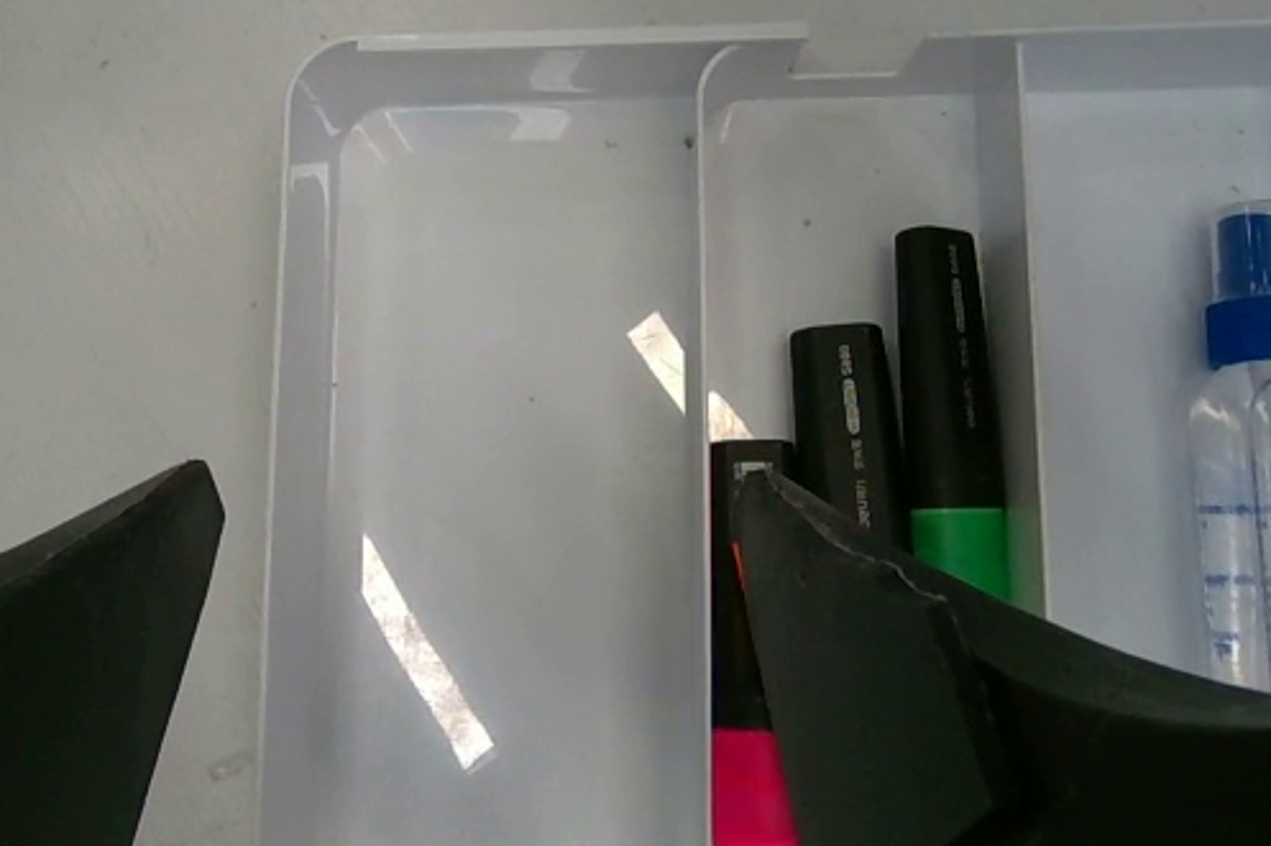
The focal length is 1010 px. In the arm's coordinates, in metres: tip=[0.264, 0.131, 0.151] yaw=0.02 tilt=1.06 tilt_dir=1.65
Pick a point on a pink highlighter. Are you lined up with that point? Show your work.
Pink highlighter: at (753, 829)
Spot straight below the gripper: (542, 522)
Error right in the image: about 0.054 m
Error up in the image: about -0.074 m
Image right, in the arm's axes = (cos(yaw), sin(yaw)) = (cos(0.02), sin(0.02)) = (1.000, 0.020)
Image up, in the arm's axes = (-sin(yaw), cos(yaw)) = (-0.020, 1.000)
Move = error right * image right + error up * image up = 0.054 * (1.000, 0.020) + (-0.074) * (-0.020, 1.000) = (0.055, -0.073) m
Target = tip + move = (0.264, 0.131) + (0.055, -0.073) = (0.319, 0.058) m
Distance to move = sqrt(0.055^2 + (-0.073)^2) = 0.091 m
Lined up (within 0.02 m)? 0.091 >= 0.02, so no
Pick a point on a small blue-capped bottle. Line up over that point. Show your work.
Small blue-capped bottle: at (1264, 417)
Spot straight below the gripper: (542, 522)
Error right in the image: about 0.177 m
Error up in the image: about 0.025 m
Image right, in the arm's axes = (cos(yaw), sin(yaw)) = (cos(0.02), sin(0.02)) = (1.000, 0.020)
Image up, in the arm's axes = (-sin(yaw), cos(yaw)) = (-0.020, 1.000)
Move = error right * image right + error up * image up = 0.177 * (1.000, 0.020) + 0.025 * (-0.020, 1.000) = (0.176, 0.029) m
Target = tip + move = (0.264, 0.131) + (0.176, 0.029) = (0.440, 0.160) m
Distance to move = sqrt(0.176^2 + 0.029^2) = 0.178 m
Lined up before moving (within 0.02 m)? 0.178 >= 0.02, so no
